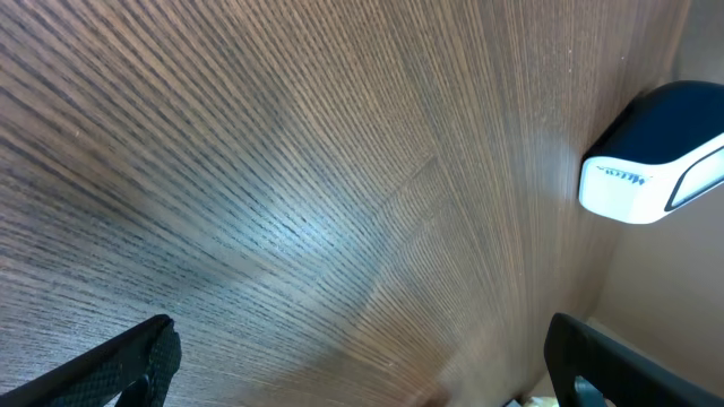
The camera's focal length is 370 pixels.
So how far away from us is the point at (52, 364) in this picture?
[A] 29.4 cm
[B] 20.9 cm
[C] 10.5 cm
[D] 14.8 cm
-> C
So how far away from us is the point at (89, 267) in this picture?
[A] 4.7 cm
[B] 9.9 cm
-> B
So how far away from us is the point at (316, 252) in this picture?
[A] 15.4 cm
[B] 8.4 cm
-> A
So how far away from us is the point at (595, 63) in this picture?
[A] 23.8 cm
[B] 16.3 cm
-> A
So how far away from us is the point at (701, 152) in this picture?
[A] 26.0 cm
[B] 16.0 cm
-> A
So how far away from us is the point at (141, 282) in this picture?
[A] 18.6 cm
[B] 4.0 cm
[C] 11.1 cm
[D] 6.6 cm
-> C
